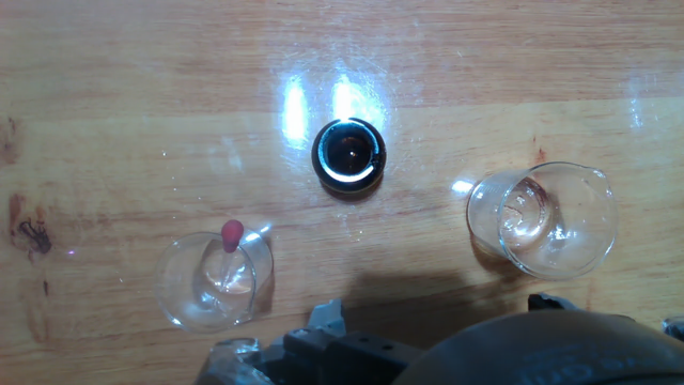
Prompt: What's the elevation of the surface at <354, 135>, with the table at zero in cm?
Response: 9.2 cm.

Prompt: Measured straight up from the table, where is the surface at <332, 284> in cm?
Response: 0.0 cm.

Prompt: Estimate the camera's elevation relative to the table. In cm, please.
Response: 42.6 cm.

